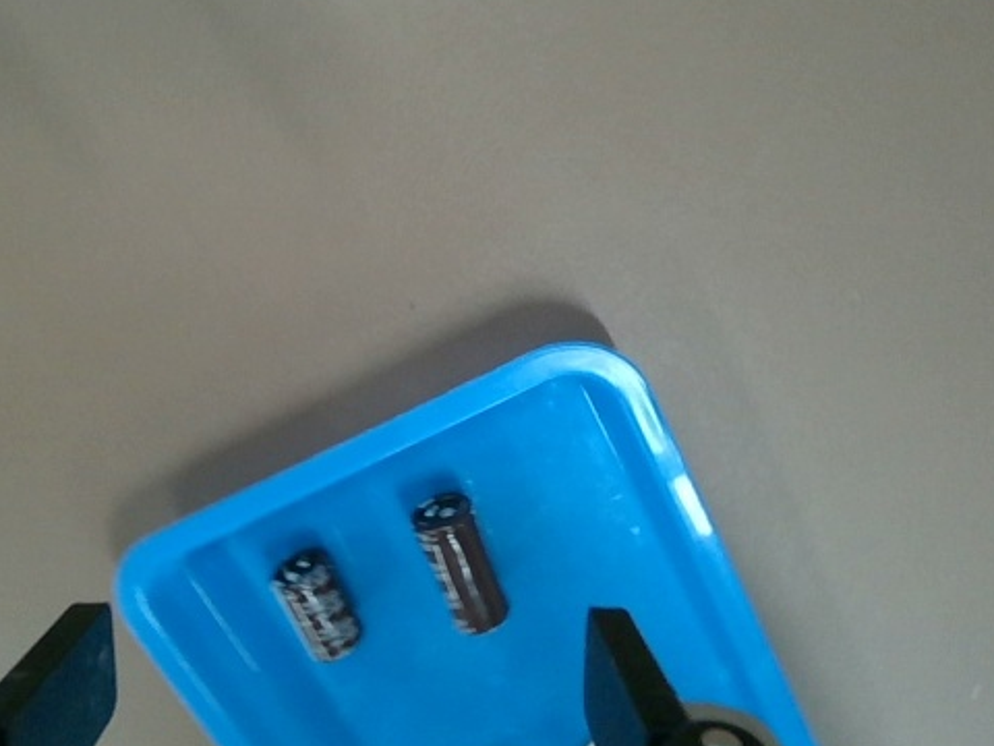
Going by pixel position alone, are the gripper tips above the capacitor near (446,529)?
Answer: No
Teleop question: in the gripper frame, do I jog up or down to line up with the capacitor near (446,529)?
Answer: Down
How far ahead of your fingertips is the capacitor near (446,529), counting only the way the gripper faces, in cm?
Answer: 19.2 cm
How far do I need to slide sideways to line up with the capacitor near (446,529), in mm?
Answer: Right 31 mm
